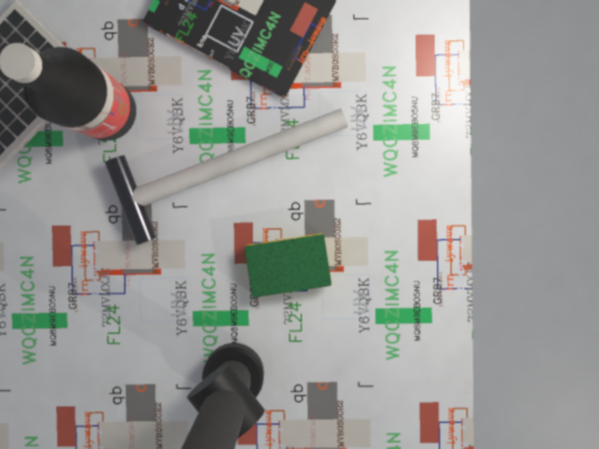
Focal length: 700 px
The range from the camera to the book at pixel (246, 34) is 85.8 cm.
Measured from the camera, the sponge at pixel (288, 265) is 85.3 cm away.
The distance between the lens and pixel (266, 119) is 87.6 cm.
The range from the camera to pixel (419, 311) is 88.8 cm.
Looking through the camera, pixel (309, 306) is about 88.3 cm away.
